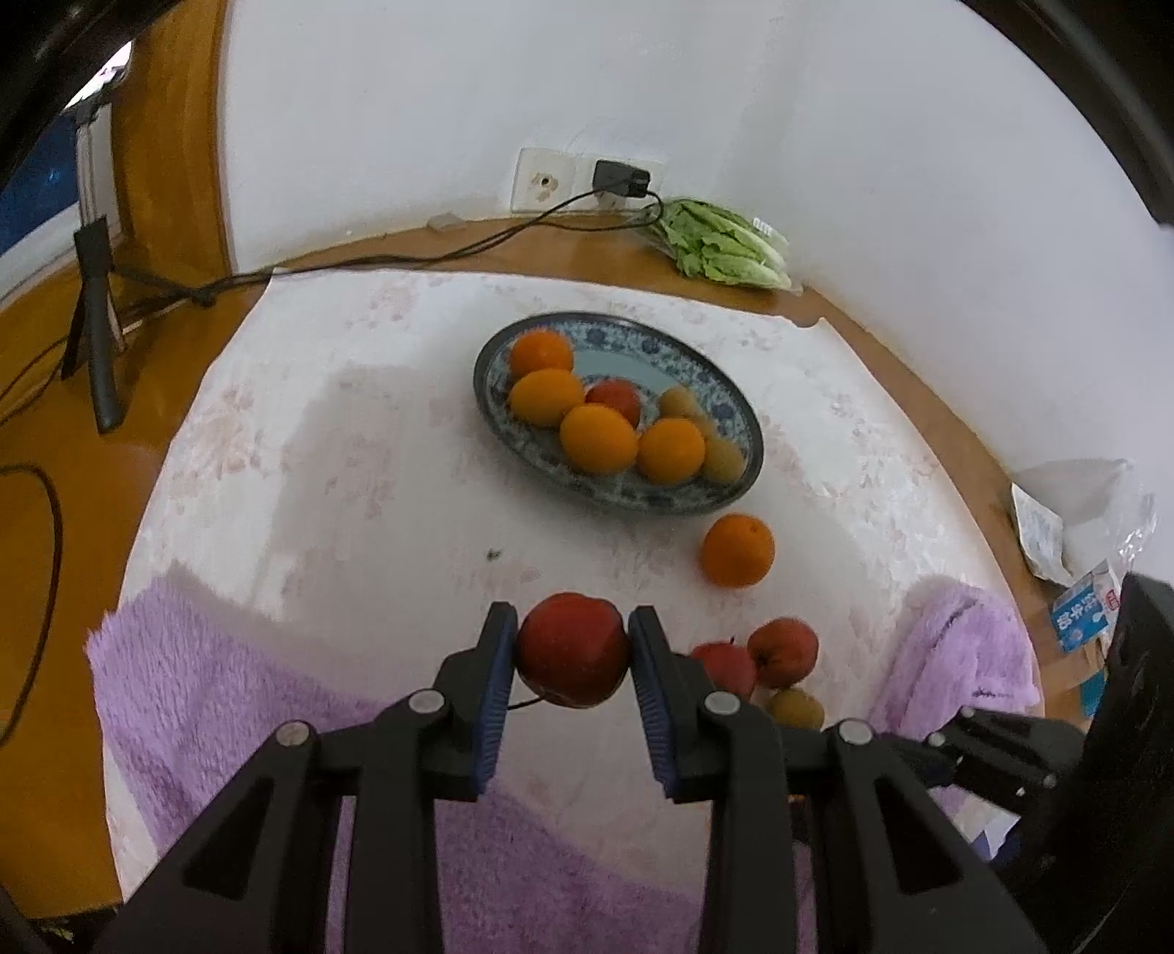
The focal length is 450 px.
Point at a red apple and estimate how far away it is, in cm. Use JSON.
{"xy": [573, 654], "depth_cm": 10.3}
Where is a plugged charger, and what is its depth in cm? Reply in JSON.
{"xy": [621, 178], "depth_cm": 45.8}
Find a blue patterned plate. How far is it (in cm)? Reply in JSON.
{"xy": [632, 505], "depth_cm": 21.2}
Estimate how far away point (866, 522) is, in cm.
26.5
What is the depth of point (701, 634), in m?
0.191
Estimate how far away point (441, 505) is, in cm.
20.1
